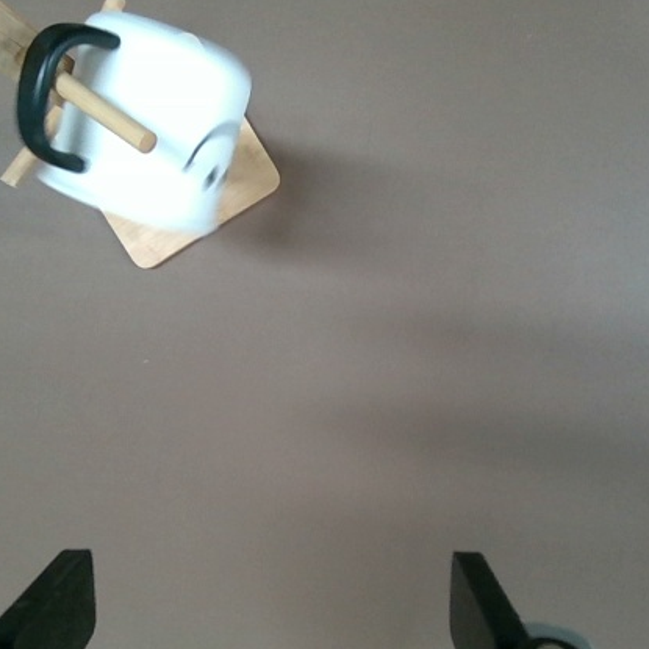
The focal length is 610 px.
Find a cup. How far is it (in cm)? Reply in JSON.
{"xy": [183, 86], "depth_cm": 28.1}
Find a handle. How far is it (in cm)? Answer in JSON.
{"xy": [44, 55], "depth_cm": 25.6}
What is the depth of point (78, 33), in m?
0.266
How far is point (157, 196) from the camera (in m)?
0.293
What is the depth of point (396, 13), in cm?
54.7
